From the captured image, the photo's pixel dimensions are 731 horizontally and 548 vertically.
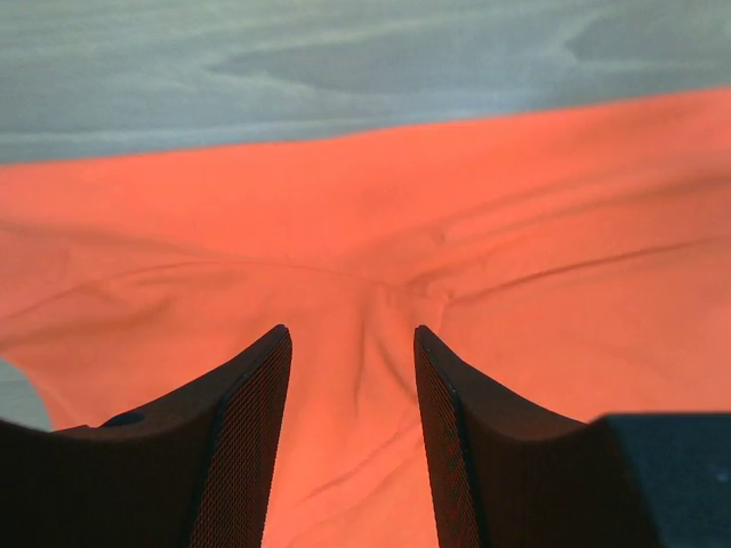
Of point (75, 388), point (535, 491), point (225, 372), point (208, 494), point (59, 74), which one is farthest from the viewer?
point (75, 388)

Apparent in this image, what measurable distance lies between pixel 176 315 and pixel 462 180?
167 mm

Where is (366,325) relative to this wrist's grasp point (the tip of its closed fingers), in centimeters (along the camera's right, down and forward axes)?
(0.4, 0.9, 9.7)

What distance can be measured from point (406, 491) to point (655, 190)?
0.762ft

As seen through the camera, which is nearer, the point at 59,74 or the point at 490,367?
the point at 59,74

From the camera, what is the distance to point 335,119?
0.229 metres

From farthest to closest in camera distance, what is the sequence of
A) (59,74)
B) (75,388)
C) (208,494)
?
1. (75,388)
2. (59,74)
3. (208,494)

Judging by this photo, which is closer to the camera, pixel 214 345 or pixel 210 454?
pixel 210 454

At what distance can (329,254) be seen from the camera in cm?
23.8

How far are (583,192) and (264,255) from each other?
0.599 ft

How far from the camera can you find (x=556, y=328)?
0.265 meters

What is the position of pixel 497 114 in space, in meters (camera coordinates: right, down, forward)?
(0.070, -0.090, 0.242)

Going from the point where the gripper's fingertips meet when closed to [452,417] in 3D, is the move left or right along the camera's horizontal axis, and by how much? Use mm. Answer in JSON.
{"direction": "right", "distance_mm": 21}

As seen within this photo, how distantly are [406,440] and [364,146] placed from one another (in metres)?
0.167

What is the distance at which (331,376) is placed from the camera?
248mm

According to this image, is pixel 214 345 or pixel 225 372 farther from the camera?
pixel 214 345

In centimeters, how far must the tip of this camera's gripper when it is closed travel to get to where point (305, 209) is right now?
10.2

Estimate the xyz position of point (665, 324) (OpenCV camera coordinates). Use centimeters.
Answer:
(18.6, 2.8, 27.7)

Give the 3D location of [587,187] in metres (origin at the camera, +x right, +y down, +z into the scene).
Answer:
(0.126, -0.053, 0.255)

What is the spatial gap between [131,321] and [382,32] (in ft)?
0.641

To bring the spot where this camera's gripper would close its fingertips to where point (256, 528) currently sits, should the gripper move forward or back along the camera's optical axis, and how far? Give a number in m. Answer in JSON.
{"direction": "back", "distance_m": 0.048}

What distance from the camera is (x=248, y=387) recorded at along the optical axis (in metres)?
0.096

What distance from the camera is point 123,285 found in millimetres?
224

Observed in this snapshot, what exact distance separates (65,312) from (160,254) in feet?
0.180

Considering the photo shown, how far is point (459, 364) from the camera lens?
0.105 meters

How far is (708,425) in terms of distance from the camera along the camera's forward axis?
0.033 meters

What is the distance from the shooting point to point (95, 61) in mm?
208
